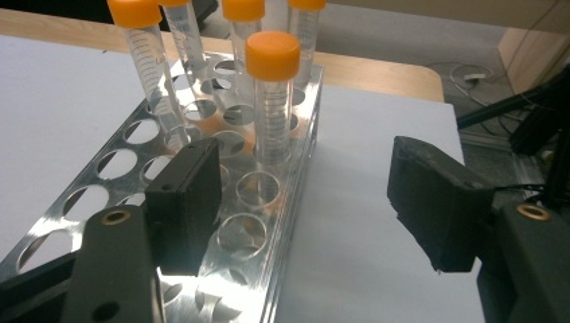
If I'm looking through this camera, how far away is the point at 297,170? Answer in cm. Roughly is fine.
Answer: The estimated depth of the point at 297,170 from the camera is 14 centimetres.
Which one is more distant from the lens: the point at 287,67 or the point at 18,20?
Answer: In this photo, of the point at 287,67 and the point at 18,20, the more distant one is the point at 18,20.
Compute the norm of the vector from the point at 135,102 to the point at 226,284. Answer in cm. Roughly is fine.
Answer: The segment joining the point at 135,102 and the point at 226,284 has a length of 25 centimetres.
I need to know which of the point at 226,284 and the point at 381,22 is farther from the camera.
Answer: Out of the point at 226,284 and the point at 381,22, the one further from the camera is the point at 381,22.
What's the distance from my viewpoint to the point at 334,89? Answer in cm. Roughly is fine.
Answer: The depth of the point at 334,89 is 31 centimetres.
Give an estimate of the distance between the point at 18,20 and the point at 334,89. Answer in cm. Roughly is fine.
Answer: The distance separating the point at 18,20 and the point at 334,89 is roughly 51 centimetres.
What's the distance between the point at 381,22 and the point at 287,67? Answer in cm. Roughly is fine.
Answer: The point at 381,22 and the point at 287,67 are 221 centimetres apart.
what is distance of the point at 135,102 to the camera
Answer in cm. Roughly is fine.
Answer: From the lens, the point at 135,102 is about 29 centimetres away.
